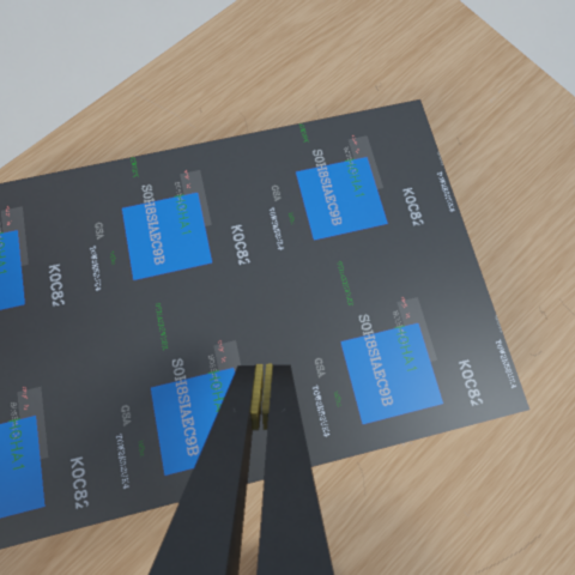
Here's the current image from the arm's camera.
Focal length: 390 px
The gripper is lined up with the spot at pixel (415, 262) once it moves 7.1 centimetres right and 0.9 centimetres up.
To land the fingertips on the spot at pixel (527, 173), translate the gripper 15.1 centimetres right, 4.1 centimetres up and 13.5 centimetres forward.
For a straight-on approach to the spot at pixel (361, 138), shift the end effector 4.6 centimetres right and 6.2 centimetres up.
The off-center distance of the book seen at (206, 289) from the gripper centerline is 3.2 centimetres left.
Along where the gripper points, the separation between its tips and the book seen at (206, 289) is 6.4 centimetres.
The remaining forward travel before the fingers are even with the spot at pixel (415, 262) is 7.4 centimetres.
